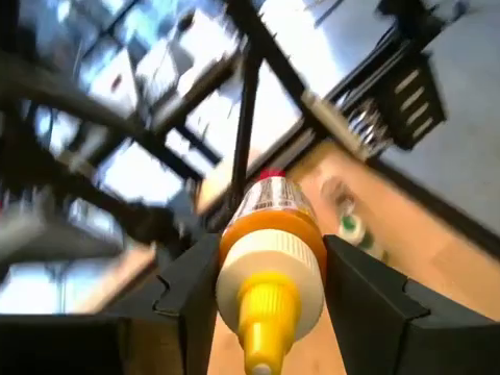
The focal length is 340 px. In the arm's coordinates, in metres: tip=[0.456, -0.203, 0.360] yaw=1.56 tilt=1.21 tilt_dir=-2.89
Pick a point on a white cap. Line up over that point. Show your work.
White cap: at (234, 272)
Going straight down, the gripper lands at: (269, 249)
Offset right in the picture ≈ 0.001 m
Offset up in the picture ≈ -0.019 m
Picture right, in the arm's axes = (cos(yaw), sin(yaw)) = (cos(1.56), sin(1.56)) = (0.011, 1.000)
Picture up, in the arm's axes = (-sin(yaw), cos(yaw)) = (-1.000, 0.011)
Move = offset right × picture right + offset up × picture up = 0.001 × (0.011, 1.000) + (-0.019) × (-1.000, 0.011) = (0.019, 0.001) m
Target = tip + move = (0.456, -0.203) + (0.019, 0.001) = (0.475, -0.202) m
Length of the move = √(0.019² + 0.001²) = 0.019 m
Lined up already (within 0.02 m)? 0.019 < 0.02, so yes
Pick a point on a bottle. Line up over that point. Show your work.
Bottle: at (269, 225)
Going straight down, the gripper lands at: (269, 249)
Offset right in the picture ≈ 0.007 m
Offset up in the picture ≈ -0.001 m
Picture right, in the arm's axes = (cos(yaw), sin(yaw)) = (cos(1.56), sin(1.56)) = (0.011, 1.000)
Picture up, in the arm's axes = (-sin(yaw), cos(yaw)) = (-1.000, 0.011)
Move = offset right × picture right + offset up × picture up = 0.007 × (0.011, 1.000) + (-0.001) × (-1.000, 0.011) = (0.001, 0.007) m
Target = tip + move = (0.456, -0.203) + (0.001, 0.007) = (0.457, -0.196) m
Length of the move = √(0.001² + 0.007²) = 0.007 m
Lined up already (within 0.02 m)? 0.007 < 0.02, so yes
